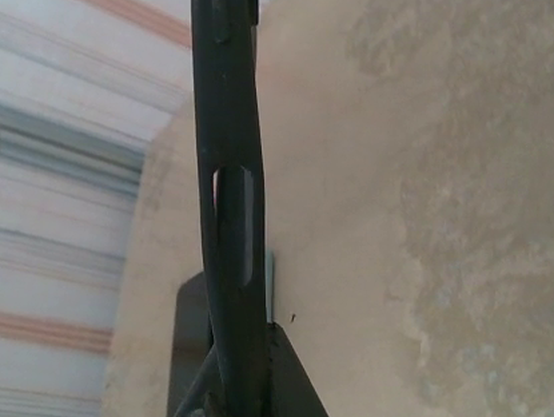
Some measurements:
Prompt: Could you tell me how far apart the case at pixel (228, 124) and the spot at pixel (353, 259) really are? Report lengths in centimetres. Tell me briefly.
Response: 22.8 centimetres or so.

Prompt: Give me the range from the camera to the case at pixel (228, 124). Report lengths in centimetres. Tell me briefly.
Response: Around 7.9 centimetres.

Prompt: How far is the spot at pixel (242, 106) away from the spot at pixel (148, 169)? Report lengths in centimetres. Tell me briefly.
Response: Somewhere around 66.4 centimetres.

